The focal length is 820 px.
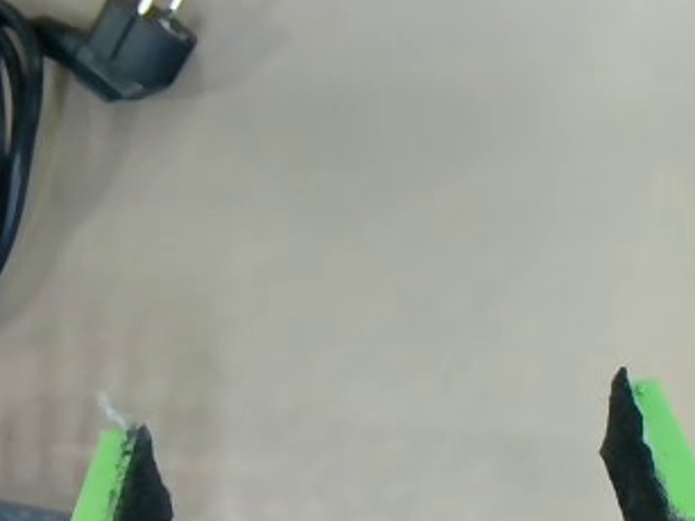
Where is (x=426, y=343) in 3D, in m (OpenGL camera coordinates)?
(0.029, -0.031, -0.301)

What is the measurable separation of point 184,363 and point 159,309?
0.022 meters

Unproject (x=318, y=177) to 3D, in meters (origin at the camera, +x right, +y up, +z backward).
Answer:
(-0.011, 0.031, -0.304)

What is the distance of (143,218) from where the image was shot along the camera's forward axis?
0.304 meters

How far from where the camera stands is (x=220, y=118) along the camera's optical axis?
0.305 meters

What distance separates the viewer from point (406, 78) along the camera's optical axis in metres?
0.306

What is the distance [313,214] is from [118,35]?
3.83 inches

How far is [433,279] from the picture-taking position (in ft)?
0.990

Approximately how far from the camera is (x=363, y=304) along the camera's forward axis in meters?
0.302

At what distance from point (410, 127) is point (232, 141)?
6.8cm

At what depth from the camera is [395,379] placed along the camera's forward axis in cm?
30.0

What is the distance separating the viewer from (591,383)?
0.299 meters

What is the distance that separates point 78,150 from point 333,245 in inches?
4.18

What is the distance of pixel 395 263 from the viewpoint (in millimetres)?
302

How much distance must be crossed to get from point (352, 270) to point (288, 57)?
0.085 metres

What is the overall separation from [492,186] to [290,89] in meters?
0.085

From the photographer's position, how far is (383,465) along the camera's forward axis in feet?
0.980

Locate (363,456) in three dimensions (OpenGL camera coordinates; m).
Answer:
(0.006, -0.073, -0.299)
